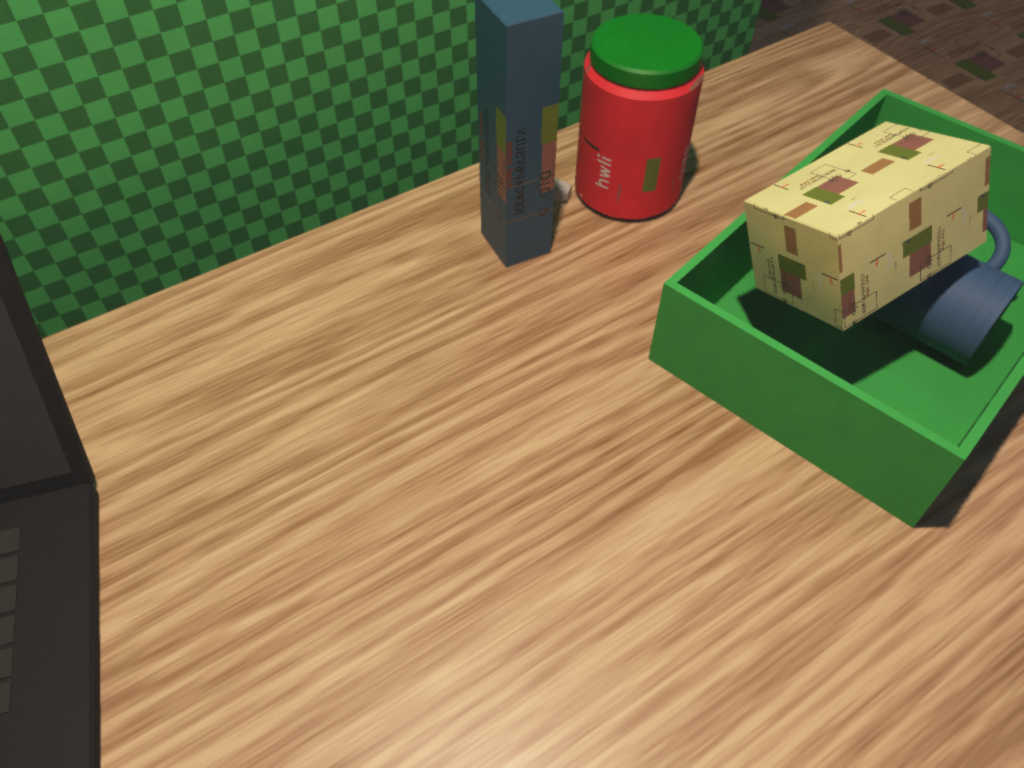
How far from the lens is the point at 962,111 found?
0.792 metres

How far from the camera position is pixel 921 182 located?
0.493m

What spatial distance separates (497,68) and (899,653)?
41.9 centimetres

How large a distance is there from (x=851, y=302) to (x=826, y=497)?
12.2cm

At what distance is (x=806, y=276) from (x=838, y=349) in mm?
108

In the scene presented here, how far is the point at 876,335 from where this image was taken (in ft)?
2.008

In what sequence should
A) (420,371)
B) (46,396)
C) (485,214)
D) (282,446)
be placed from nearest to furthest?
1. (46,396)
2. (282,446)
3. (420,371)
4. (485,214)

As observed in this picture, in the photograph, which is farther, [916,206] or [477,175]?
[477,175]

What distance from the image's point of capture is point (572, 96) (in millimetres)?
900

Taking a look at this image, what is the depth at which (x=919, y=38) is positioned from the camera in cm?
218.0

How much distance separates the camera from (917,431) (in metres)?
0.471

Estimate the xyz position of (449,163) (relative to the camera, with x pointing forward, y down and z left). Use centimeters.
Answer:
(86.4, -22.4, 6.4)

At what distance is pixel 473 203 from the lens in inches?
27.75

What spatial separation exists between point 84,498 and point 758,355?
1.375 feet

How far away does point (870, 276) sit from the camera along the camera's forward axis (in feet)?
1.651

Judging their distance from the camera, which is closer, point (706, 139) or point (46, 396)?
point (46, 396)

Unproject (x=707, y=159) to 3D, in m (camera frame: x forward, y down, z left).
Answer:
(0.744, -0.197, -0.171)
